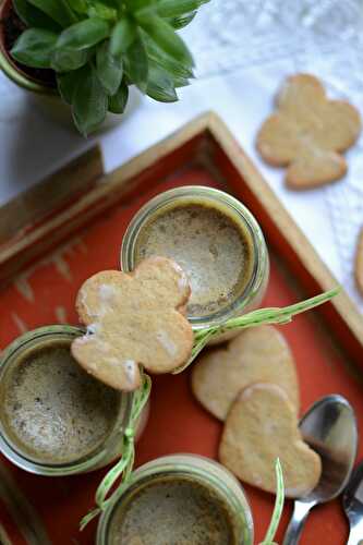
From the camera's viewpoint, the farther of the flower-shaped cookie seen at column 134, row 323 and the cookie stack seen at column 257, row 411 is the cookie stack.
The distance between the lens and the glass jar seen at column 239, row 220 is 0.54m.
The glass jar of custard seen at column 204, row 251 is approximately 0.08m in width.
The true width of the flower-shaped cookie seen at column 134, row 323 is 0.06m.
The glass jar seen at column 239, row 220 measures 0.07m across.
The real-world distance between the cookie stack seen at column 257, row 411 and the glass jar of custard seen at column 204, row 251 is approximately 0.10m.
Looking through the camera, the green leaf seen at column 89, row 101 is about 0.51m away.
